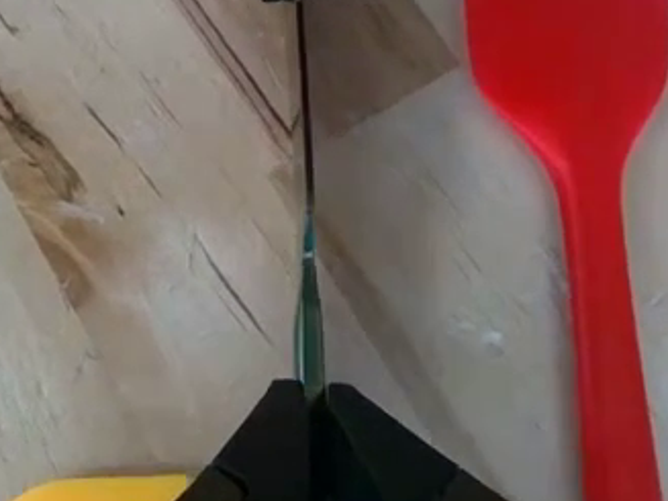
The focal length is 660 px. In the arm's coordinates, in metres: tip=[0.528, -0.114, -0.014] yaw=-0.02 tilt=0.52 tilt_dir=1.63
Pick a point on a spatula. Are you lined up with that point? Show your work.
Spatula: pixel (575, 123)
Where the gripper would land: (312, 428)
Gap right in the picture ≈ 0.051 m
Gap up in the picture ≈ 0.057 m
Picture right, in the arm's axes = (cos(yaw), sin(yaw)) = (cos(-0.02), sin(-0.02)) = (1.000, -0.020)
Picture up, in the arm's axes = (-sin(yaw), cos(yaw)) = (0.020, 1.000)
Move = gap right * picture right + gap up * picture up = 0.051 * (1.000, -0.020) + 0.057 * (0.020, 1.000) = (0.052, 0.056) m
New position = tip + move = (0.528, -0.114) + (0.052, 0.056) = (0.580, -0.058) m
Length of the move = sqrt(0.052^2 + 0.056^2) = 0.076 m
Lined up (within 0.02 m)? 0.076 >= 0.02, so no
